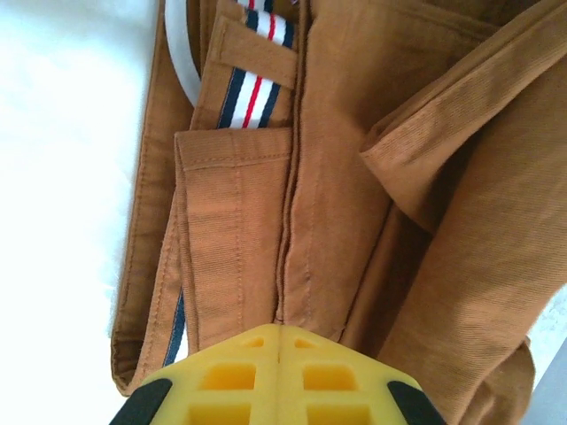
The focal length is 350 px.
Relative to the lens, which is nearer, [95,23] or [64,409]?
[95,23]

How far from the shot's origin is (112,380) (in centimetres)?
18.4

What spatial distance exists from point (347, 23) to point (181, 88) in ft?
0.245

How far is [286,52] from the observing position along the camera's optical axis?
0.444 feet

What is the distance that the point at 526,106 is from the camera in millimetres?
126

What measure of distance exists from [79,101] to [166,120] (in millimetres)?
32

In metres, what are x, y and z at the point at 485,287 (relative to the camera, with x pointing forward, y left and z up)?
(0.135, -0.081, -0.028)

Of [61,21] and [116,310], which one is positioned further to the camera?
[116,310]

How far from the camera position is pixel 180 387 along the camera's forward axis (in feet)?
0.204

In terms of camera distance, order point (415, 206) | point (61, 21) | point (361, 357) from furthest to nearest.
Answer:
point (415, 206)
point (61, 21)
point (361, 357)

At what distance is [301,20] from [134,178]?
0.095 m

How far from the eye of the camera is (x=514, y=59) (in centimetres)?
12.1

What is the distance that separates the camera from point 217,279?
145 mm

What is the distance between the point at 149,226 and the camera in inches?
6.24

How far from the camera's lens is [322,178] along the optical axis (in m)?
0.166

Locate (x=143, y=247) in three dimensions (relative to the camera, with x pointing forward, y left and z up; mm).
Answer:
(161, 62, -15)

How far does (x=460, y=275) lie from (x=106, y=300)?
0.523 feet

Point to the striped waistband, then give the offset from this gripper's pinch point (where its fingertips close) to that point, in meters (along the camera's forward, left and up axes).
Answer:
(252, 84), offset (0.042, 0.010, 0.085)
